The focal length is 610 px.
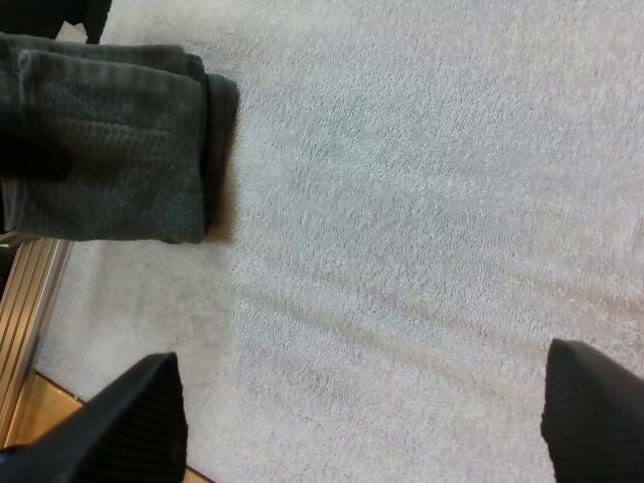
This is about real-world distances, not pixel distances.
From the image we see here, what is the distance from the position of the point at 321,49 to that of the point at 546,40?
0.616 feet

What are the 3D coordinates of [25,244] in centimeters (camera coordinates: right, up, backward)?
(-33.0, 0.8, -67.2)

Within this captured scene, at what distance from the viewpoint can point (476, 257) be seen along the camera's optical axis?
39.8 cm

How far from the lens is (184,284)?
21.48 inches

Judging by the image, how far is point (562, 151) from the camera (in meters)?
0.382

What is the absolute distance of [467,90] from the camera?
0.429 m

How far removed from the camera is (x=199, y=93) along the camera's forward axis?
0.520 m

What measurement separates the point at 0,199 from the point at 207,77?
0.636ft

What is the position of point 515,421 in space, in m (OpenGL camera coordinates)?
(0.110, -0.100, -0.363)

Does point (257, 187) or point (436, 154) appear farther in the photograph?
point (257, 187)

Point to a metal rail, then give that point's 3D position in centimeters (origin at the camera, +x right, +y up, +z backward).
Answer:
(31,292), at (-31.4, -4.4, -65.4)

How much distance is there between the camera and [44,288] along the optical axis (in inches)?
25.36

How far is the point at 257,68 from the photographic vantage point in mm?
552

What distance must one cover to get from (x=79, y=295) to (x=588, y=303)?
0.485m

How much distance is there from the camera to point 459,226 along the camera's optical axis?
16.14 inches

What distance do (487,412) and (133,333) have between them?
341 millimetres

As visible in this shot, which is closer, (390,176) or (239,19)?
(390,176)

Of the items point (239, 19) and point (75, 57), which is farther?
point (239, 19)
